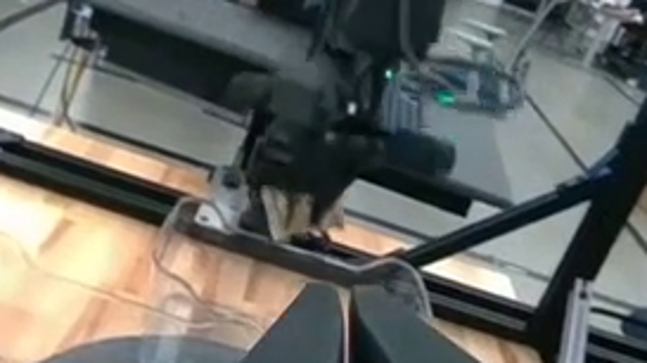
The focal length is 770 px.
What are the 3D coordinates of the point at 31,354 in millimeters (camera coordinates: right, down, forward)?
(-242, 143, 620)

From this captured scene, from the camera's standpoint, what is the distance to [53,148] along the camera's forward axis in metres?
0.954

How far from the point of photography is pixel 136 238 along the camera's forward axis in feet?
2.787

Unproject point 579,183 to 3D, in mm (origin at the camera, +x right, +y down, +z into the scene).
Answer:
(272, 3, 841)

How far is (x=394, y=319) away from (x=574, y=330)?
33.38 inches

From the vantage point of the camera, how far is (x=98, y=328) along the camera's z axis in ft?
2.238

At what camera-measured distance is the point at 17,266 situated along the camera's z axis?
721mm

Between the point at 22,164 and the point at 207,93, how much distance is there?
453 millimetres

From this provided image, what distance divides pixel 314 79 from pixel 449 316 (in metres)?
0.462

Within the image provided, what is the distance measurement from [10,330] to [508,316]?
595 millimetres

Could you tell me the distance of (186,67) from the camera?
126.9cm

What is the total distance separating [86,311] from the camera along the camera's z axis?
0.696 meters

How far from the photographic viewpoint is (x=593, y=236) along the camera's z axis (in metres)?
0.856

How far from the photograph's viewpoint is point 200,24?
129.3 cm

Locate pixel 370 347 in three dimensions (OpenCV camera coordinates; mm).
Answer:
(5, 19, 87)

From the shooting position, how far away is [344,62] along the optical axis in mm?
570

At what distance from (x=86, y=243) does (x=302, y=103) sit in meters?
0.341
